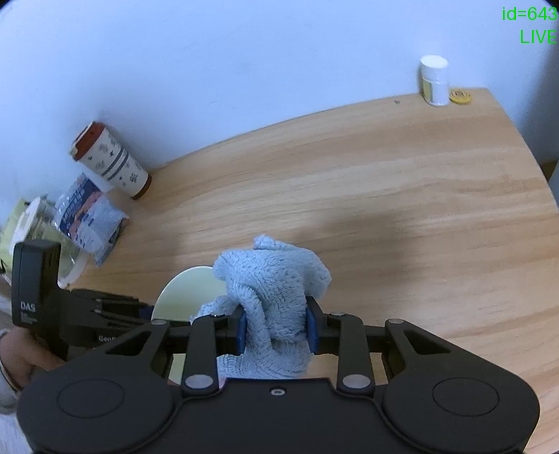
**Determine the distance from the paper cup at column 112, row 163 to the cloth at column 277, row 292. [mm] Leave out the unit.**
462

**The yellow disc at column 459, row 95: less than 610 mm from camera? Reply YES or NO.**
YES.

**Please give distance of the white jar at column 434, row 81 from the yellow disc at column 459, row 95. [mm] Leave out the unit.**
62

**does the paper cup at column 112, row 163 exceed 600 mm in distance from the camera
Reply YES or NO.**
NO.

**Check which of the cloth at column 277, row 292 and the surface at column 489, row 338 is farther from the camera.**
surface at column 489, row 338

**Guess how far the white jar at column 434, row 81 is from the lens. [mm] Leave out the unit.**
275

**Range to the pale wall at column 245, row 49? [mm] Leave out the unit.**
307

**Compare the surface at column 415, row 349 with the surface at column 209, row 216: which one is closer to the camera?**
surface at column 415, row 349

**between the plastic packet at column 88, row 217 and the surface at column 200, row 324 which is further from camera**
plastic packet at column 88, row 217

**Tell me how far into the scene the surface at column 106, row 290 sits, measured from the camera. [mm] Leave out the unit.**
409

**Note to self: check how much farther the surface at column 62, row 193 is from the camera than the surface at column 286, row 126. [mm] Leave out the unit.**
193

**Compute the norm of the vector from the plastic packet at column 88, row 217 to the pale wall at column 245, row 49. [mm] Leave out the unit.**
413

